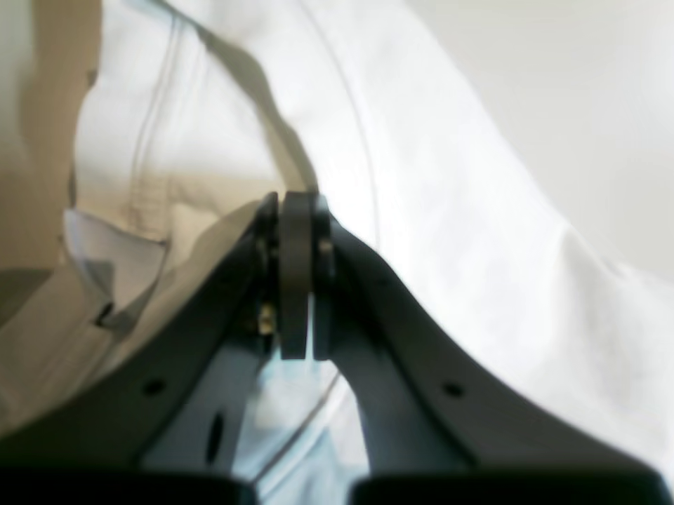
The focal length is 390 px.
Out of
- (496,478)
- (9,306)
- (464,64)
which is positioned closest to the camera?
(496,478)

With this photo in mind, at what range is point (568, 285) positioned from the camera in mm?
198

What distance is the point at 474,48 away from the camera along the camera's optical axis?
0.629 ft

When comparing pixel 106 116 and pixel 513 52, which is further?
pixel 513 52

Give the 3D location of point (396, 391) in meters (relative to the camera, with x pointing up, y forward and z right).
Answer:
(-0.023, 0.064, 0.009)

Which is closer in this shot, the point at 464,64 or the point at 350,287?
the point at 350,287

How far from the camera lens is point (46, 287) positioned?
124 mm

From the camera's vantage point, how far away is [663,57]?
0.753 feet

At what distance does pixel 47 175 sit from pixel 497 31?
0.693ft

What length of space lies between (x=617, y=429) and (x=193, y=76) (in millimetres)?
256

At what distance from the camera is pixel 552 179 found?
0.661ft

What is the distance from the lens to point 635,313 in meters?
0.212

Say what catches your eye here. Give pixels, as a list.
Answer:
- shirt (414,183)

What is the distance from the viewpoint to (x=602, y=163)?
212 mm

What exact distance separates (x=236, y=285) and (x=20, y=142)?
11.7 cm

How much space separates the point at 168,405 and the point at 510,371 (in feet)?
0.556

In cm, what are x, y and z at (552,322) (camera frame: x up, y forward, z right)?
(-3.4, 19.3, 10.2)

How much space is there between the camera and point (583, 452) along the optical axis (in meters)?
0.050
